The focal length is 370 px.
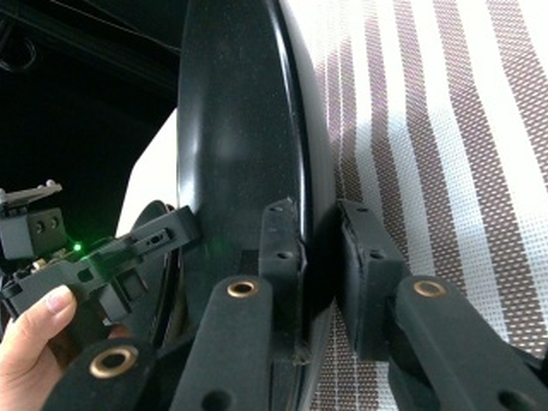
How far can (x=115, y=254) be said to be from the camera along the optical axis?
244mm

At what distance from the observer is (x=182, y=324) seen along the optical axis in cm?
30.6

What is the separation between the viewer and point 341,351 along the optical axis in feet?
0.576

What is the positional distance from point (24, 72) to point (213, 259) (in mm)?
1584

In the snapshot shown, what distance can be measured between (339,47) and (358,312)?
0.219m

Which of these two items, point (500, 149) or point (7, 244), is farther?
point (7, 244)

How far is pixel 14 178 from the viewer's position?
1.305 m

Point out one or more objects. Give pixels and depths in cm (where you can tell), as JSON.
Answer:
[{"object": "placemat", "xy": [478, 154], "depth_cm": 14.5}, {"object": "black plate", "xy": [238, 129]}]

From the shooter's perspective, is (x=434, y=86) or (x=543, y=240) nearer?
(x=543, y=240)

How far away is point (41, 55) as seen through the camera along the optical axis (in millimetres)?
1474

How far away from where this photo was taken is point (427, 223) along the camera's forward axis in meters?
0.156

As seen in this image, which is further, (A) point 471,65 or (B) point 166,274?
(B) point 166,274

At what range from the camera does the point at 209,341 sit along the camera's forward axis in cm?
5.7

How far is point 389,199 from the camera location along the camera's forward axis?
0.582 feet

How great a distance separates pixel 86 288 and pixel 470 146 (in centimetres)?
22.8

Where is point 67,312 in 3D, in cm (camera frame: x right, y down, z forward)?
(-12.7, 6.6, 23.1)

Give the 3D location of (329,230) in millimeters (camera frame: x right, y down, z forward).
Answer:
(14, 6, 91)

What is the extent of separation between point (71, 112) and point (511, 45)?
165.1 centimetres
